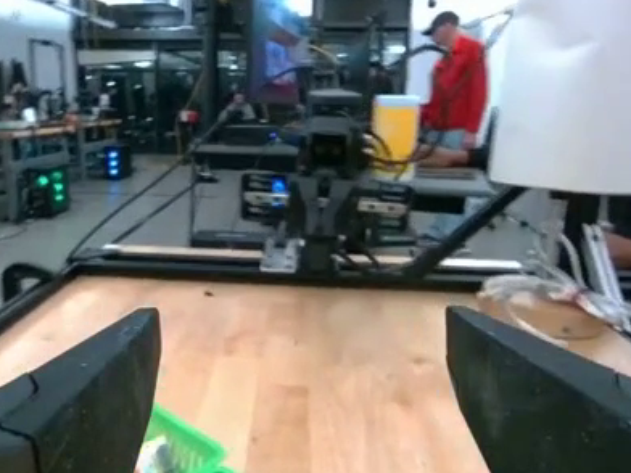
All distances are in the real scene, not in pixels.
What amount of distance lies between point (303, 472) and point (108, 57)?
570.9 centimetres

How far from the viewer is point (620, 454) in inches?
2.64

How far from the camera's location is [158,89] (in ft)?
17.701

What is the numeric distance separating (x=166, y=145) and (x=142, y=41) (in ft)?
3.671

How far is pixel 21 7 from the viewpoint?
486.7 cm

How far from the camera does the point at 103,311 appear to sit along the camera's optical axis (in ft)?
2.078

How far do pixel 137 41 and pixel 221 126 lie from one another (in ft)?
14.858

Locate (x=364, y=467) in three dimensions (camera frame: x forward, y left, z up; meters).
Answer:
(0.391, -0.035, -0.170)

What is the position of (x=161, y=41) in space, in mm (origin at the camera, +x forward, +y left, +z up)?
(5334, 1631, 2070)

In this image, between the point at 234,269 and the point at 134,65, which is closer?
the point at 234,269

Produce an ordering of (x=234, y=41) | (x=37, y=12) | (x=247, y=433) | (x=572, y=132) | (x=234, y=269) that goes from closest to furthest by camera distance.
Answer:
1. (x=247, y=433)
2. (x=572, y=132)
3. (x=234, y=269)
4. (x=234, y=41)
5. (x=37, y=12)

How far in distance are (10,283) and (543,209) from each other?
72.4cm

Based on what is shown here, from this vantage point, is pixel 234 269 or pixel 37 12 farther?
pixel 37 12

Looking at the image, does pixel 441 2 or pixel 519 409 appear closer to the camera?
pixel 519 409

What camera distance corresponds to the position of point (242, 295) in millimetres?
721

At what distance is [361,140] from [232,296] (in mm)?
286

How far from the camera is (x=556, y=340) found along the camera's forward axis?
627 millimetres

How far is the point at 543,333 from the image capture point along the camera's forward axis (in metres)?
0.633

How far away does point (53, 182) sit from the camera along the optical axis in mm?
4562

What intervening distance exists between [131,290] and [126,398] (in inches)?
26.31

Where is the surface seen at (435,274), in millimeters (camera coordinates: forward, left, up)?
(795, -173, -56)

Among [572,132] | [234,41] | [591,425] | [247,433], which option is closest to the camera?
[591,425]

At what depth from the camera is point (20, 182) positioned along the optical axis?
4.352 meters
